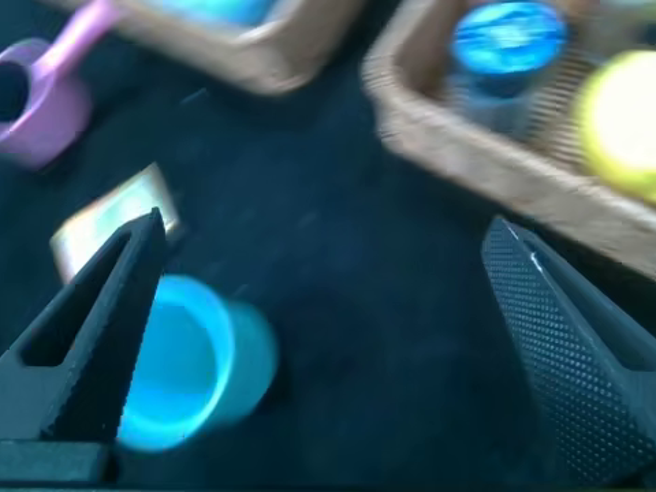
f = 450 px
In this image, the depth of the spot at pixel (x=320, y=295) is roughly 303 millimeters.
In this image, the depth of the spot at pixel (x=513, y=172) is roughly 250 millimeters.
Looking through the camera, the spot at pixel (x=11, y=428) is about 62 millimeters away.
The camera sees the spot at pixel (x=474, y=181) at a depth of 286 millimeters.
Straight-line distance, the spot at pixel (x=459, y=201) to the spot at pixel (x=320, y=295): 110 millimeters.
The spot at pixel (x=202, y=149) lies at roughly 355 millimeters from the camera.
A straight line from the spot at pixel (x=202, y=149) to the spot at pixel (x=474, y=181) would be 208 millimeters long.
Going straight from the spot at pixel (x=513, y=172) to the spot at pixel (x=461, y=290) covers 76 millimeters.
